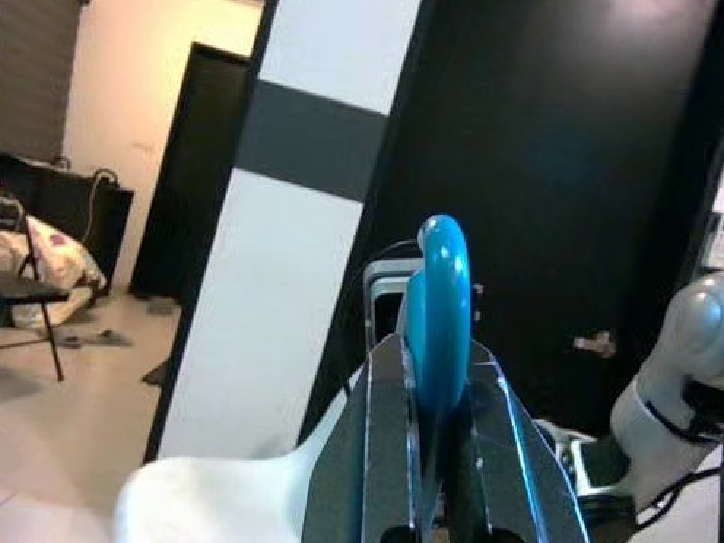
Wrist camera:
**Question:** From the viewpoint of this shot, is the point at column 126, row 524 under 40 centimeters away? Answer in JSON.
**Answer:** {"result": false}

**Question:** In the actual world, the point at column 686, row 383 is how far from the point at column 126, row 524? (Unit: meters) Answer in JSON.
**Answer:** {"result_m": 0.868}

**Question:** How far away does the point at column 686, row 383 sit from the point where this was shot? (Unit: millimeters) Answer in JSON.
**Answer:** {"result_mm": 338}

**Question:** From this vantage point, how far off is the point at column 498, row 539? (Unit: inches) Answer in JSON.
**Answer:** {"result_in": 2.6}

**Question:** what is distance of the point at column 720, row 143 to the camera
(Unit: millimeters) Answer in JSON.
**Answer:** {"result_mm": 1222}

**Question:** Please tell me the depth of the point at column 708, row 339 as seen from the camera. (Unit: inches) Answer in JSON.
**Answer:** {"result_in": 12.3}

